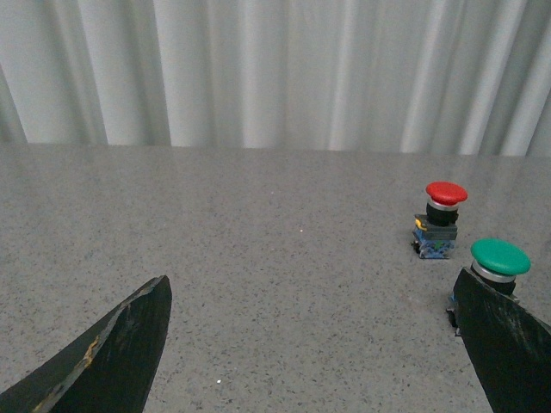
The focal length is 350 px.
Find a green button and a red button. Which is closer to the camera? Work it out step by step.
Green button: at (498, 255), depth: about 24.7 cm
Red button: at (444, 193), depth: about 33.2 cm
Depths: 24.7 < 33.2
Answer: green button
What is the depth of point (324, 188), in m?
0.52
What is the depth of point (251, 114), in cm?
63.9
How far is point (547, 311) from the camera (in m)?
0.30
